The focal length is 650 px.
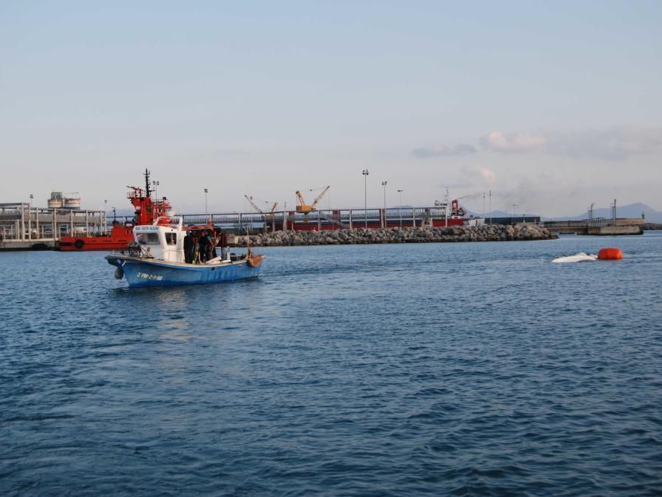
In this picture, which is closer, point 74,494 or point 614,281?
point 74,494

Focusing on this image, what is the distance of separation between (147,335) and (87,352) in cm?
405

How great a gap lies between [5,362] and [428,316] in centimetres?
1896

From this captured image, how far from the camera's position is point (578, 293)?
41506mm

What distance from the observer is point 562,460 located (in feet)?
42.3

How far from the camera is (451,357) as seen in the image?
22.2 metres

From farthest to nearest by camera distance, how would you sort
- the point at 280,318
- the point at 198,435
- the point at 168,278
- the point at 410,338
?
the point at 168,278 > the point at 280,318 > the point at 410,338 > the point at 198,435

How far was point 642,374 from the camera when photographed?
19467mm

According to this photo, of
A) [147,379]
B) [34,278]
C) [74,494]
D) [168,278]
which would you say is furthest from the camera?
[34,278]

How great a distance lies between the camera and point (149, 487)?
12.0 meters

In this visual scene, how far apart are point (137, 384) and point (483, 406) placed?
10.2 metres

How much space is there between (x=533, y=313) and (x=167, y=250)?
27.5 m

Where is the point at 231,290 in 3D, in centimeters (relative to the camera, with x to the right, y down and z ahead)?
(-730, 307, 4820)

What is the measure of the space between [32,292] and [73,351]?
27.5 meters

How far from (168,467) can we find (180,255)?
37.8 metres

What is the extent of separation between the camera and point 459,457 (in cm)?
1303

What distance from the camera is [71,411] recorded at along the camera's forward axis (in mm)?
16795

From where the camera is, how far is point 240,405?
1700 cm

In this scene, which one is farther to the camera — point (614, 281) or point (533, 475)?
point (614, 281)

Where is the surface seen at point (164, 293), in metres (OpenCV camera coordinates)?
(-11.41, 3.11, 44.88)

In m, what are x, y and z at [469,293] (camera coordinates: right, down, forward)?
(9.15, 3.00, 43.00)

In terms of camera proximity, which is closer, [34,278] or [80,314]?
[80,314]

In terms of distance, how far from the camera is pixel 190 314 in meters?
34.9
